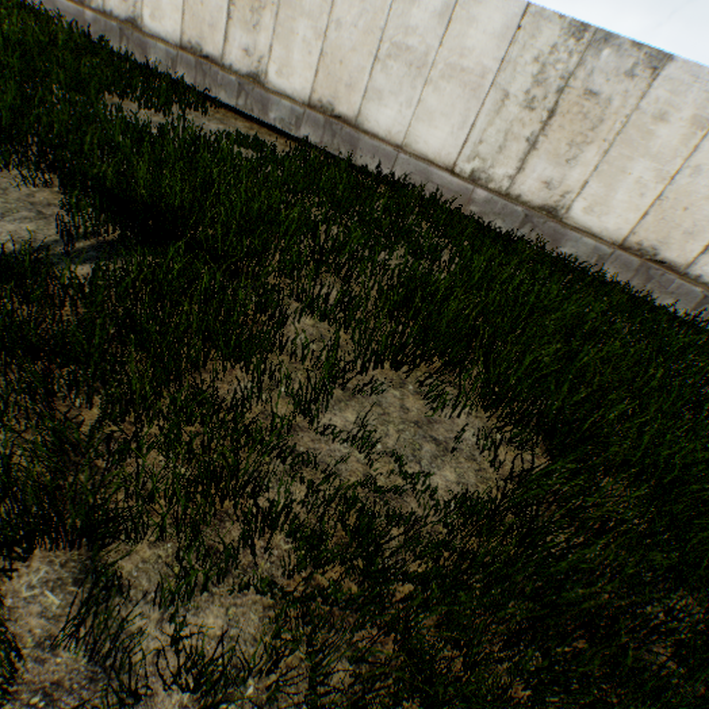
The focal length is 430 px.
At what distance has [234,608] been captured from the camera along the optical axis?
2447 mm

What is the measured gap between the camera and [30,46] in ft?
28.3

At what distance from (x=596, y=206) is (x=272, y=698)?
31.5 feet

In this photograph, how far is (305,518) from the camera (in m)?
2.79

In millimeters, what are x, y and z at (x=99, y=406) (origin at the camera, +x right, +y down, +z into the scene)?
(-1911, 391, 3123)

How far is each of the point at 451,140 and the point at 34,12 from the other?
34.5 ft

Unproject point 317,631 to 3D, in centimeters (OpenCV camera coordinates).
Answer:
(-21, 153, 238)

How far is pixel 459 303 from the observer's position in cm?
575

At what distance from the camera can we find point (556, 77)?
26.6ft

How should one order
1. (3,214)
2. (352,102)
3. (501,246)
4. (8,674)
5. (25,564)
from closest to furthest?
1. (8,674)
2. (25,564)
3. (3,214)
4. (501,246)
5. (352,102)

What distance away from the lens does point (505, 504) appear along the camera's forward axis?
3535mm

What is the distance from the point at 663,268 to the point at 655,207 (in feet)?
4.00

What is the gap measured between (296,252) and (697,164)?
24.5 ft

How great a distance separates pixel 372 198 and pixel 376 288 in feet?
8.12

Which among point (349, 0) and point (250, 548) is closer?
point (250, 548)

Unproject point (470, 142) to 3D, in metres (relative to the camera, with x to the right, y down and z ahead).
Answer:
(2.36, -4.35, 9.09)

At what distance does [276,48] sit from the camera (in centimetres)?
958

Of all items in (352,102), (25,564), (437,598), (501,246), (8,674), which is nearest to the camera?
(8,674)

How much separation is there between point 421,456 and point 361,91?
337 inches

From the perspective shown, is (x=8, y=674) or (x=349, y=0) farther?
(x=349, y=0)

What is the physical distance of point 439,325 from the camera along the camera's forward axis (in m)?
5.05

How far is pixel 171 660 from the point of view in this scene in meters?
2.16

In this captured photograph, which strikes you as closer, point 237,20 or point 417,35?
point 417,35
